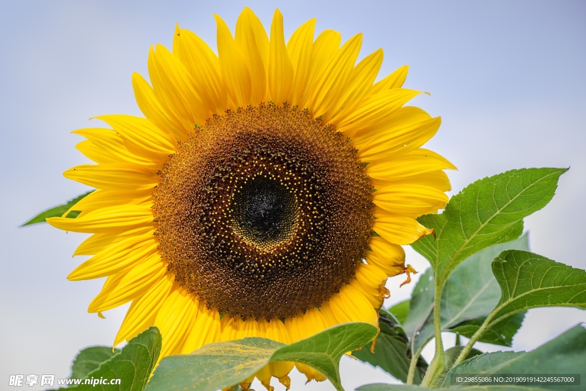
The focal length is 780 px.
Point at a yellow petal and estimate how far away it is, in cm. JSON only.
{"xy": [106, 220], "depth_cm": 45.6}
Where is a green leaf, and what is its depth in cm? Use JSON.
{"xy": [484, 216], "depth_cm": 44.8}
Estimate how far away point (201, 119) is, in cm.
46.2
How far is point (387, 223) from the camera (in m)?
0.46
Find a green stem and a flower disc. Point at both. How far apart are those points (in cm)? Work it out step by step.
Green stem: at (439, 344), depth ≈ 46.0 cm
Flower disc: at (264, 212), depth ≈ 46.6 cm
Offset across the image ≈ 13.0 cm
Depth offset = 46.6 − 46.0 = 0.6 cm
Distance = √(offset across the image² + depth offset²) = √(13.0² + 0.6²) = 13.0 cm
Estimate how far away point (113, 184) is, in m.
0.46
